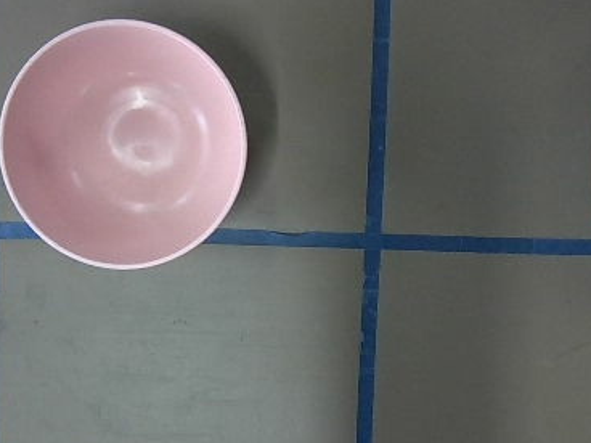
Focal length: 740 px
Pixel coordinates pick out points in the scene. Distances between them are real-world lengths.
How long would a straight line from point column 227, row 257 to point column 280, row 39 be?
~5.4 in
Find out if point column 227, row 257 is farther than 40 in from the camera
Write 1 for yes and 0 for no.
0
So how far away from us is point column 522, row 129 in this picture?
~17.5 in
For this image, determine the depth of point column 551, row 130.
~17.5 in
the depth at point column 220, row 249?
~18.0 in
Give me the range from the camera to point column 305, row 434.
~18.5 in
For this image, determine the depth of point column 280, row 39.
~17.4 in
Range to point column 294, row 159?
~17.7 in
